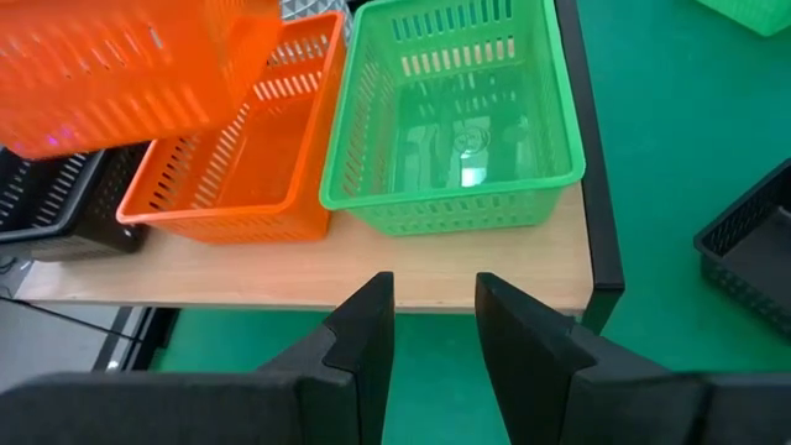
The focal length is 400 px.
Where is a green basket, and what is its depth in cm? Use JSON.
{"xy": [454, 158], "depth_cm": 24.8}
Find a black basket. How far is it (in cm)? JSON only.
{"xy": [62, 193], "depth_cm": 31.8}
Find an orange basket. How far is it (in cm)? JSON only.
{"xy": [224, 189], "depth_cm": 28.9}
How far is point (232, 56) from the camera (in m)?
0.166
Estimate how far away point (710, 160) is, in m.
0.350
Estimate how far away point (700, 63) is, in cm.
40.4
